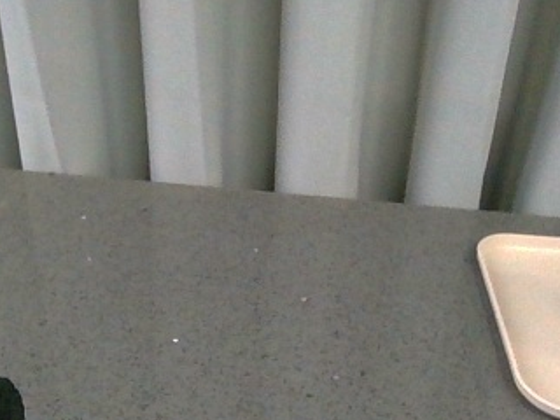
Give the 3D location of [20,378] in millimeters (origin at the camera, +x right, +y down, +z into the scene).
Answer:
(-169, 110, 437)

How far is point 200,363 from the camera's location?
46.2cm

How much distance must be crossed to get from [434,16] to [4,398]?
1.888 ft

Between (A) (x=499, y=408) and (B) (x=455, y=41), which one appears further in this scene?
(B) (x=455, y=41)

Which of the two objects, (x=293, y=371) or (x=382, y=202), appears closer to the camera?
(x=293, y=371)

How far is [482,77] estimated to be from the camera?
61.3 centimetres

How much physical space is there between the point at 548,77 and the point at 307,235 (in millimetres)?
253

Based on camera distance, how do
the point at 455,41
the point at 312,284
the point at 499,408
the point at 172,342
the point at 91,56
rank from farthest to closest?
the point at 91,56, the point at 455,41, the point at 312,284, the point at 172,342, the point at 499,408

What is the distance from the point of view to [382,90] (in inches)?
25.69

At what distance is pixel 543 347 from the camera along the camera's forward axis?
1.639 ft

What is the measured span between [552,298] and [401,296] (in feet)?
0.387

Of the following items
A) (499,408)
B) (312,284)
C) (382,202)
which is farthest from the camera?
(382,202)

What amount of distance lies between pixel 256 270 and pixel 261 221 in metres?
0.087

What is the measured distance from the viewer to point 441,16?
1.977 feet

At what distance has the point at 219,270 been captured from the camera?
0.568 m

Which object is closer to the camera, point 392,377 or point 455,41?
point 392,377

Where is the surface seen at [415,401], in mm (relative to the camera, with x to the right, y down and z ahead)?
(86, 122, 441)

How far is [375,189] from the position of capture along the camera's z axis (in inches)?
27.89

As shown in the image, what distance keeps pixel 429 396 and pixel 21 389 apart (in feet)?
0.856

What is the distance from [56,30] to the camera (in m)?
0.626

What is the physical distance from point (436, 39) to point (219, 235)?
250 millimetres

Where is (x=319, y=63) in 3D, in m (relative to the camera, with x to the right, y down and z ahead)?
(0.033, -0.126, 0.622)

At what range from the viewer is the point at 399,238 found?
0.632 m
